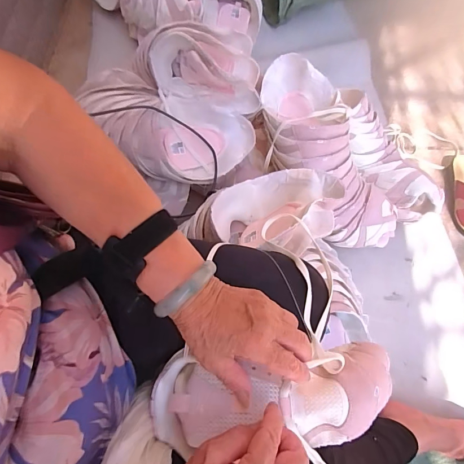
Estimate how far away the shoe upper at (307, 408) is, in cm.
35.4
